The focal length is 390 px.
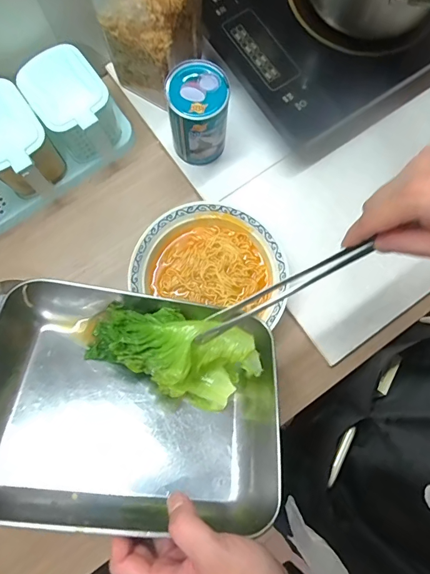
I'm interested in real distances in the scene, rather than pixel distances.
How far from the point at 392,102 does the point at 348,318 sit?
30.4 centimetres

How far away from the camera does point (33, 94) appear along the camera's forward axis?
46.7 cm

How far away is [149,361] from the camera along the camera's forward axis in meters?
0.36

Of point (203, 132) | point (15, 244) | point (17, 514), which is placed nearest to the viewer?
point (17, 514)

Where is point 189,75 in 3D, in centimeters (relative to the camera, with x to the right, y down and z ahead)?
(-2.9, -24.3, 45.2)

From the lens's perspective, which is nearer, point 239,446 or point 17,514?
point 17,514

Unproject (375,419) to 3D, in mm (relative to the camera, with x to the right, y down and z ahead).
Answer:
(165, 136, 403)

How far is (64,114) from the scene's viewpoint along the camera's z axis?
1.529 ft

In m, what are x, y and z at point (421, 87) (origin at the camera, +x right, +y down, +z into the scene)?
(0.276, -0.267, 0.524)

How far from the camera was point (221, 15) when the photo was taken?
0.52 meters

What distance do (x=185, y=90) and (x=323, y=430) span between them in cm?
49.0

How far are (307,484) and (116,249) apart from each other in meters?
0.42

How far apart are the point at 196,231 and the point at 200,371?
0.20 m

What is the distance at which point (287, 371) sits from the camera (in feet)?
1.71

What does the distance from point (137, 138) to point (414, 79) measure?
1.254ft

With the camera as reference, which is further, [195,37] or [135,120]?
[135,120]

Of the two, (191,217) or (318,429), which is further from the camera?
(318,429)

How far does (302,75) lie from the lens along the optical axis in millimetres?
511

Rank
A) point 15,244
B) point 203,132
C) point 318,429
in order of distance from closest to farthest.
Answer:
1. point 203,132
2. point 15,244
3. point 318,429

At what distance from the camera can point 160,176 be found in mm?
569

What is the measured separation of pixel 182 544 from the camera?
27.3 centimetres

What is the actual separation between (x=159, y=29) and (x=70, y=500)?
19.10 inches

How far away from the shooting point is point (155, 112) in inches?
22.29
